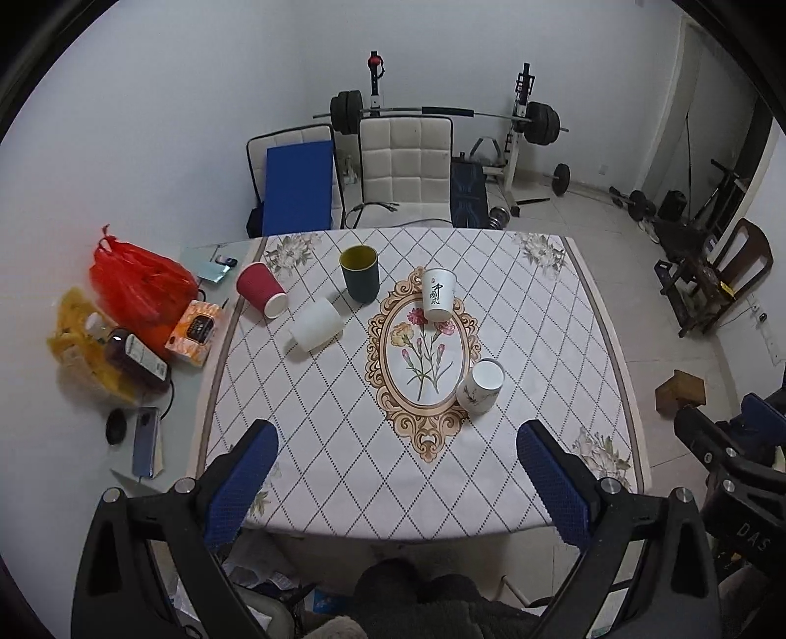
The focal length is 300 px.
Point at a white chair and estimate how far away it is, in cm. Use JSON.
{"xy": [406, 167], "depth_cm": 138.7}
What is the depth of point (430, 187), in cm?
147.7
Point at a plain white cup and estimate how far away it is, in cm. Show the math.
Pixel: (316, 325)
Edges: (294, 340), (337, 310)
Size in pixels = √((337 − 294)² + (340 − 310)²) = 52 px
Real size ≈ 9.1 cm
Distance from the camera = focal length × real size ÷ size in pixels = 300 × 9.1 ÷ 52 = 52.5 cm
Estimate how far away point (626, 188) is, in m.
2.63
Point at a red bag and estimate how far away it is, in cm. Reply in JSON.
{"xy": [140, 285], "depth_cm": 44.6}
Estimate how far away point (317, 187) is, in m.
1.14
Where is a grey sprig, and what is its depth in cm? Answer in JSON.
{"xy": [480, 386], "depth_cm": 40.4}
